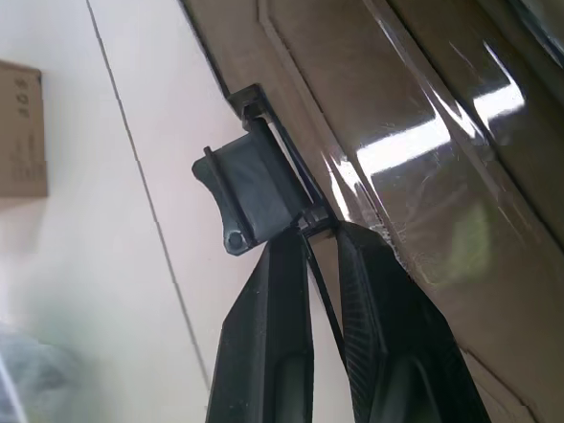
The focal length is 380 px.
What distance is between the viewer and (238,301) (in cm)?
7.1

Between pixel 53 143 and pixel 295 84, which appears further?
pixel 53 143

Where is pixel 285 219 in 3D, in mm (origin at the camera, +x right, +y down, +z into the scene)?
(1, 2, 108)

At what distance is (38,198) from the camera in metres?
0.308

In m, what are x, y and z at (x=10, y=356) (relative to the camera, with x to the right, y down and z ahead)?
(-0.177, 0.095, 0.244)

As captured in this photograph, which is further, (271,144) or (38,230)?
(38,230)

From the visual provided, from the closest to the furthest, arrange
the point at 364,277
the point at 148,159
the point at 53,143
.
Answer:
the point at 364,277, the point at 148,159, the point at 53,143

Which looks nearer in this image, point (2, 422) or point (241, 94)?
point (241, 94)

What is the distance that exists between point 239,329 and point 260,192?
5.4 cm

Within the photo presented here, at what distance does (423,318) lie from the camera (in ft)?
0.212

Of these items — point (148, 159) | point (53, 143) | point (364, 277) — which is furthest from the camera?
point (53, 143)

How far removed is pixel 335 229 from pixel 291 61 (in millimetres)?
62

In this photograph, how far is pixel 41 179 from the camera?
32.5 cm

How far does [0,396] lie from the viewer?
0.242 m

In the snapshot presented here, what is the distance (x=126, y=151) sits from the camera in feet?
0.732

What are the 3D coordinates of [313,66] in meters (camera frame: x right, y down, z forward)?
(0.011, -0.049, 0.126)

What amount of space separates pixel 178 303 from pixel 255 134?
0.120m

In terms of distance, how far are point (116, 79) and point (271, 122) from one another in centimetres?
15.1

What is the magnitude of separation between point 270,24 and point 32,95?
11.45 inches

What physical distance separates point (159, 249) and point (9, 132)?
21.4 centimetres

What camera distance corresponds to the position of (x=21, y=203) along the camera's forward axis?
13.07 inches

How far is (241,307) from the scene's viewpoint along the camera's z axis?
6.9 cm

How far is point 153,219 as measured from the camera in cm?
20.9
